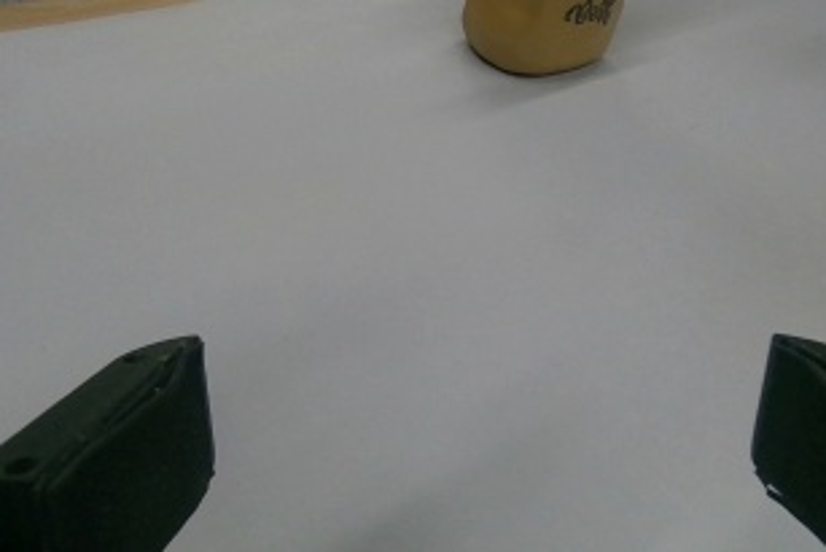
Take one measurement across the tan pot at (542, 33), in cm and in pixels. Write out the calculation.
Real size ≈ 7.7 cm
Edges: (466, 39), (609, 39)
Size in the image = 609 − 466 = 143 px
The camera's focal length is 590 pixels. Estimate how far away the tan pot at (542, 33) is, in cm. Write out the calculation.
Depth = focal length × real size ÷ size in the image = 590 × 7.7 ÷ 143 = 31.8 cm
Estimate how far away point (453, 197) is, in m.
0.236
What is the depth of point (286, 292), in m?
0.194
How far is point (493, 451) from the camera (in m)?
0.159
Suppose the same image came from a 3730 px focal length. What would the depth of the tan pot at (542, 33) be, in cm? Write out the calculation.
Depth = focal length × real size ÷ size in the image = 3730 × 7.7 ÷ 143 = 200.8 cm
